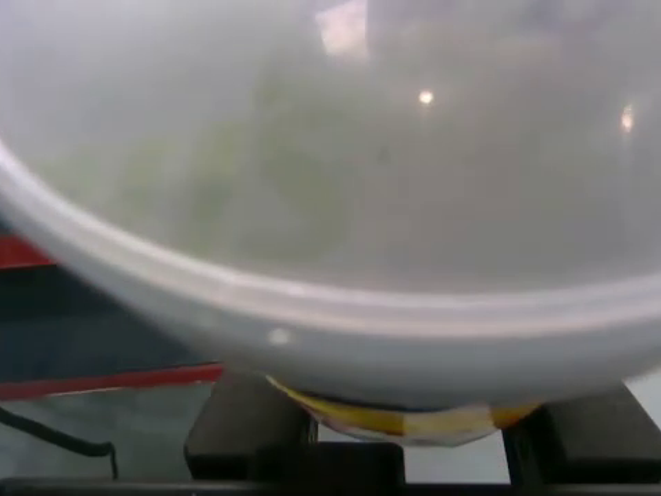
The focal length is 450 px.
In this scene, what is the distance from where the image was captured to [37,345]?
2.957 feet

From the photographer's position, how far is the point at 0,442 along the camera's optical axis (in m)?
0.898

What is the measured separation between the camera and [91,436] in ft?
2.913

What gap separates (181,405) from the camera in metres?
0.904

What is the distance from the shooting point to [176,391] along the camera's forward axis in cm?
91.0

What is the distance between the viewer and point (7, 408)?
914 millimetres

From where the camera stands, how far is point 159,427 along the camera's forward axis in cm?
89.0

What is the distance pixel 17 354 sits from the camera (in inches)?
35.24

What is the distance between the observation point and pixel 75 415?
908 mm

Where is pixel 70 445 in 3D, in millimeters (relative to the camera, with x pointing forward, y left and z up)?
(883, 485, -372)

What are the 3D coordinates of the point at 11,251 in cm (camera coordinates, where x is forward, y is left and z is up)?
(55.8, 37.3, -0.4)
